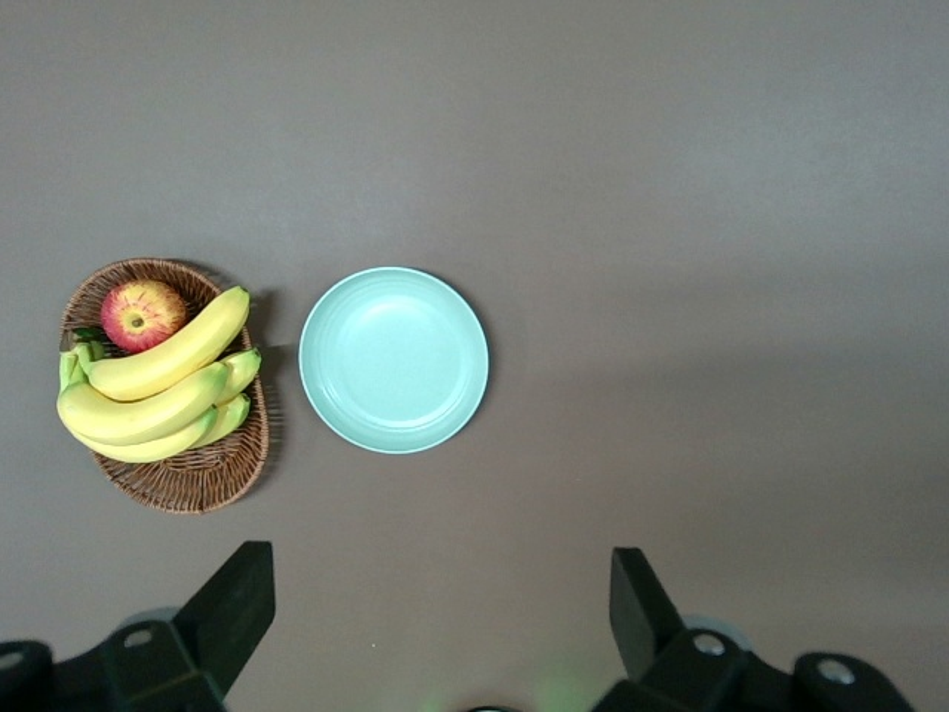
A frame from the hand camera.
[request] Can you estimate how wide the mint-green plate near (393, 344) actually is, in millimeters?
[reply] Best guess: 197 mm.
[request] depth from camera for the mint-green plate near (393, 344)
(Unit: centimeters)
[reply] Looks like 61.6 cm.
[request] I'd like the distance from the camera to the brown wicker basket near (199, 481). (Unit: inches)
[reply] That's 25.4 in.
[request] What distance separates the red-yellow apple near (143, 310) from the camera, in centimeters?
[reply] About 54.8 cm.
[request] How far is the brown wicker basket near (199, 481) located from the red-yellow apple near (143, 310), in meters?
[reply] Best guess: 0.208 m.
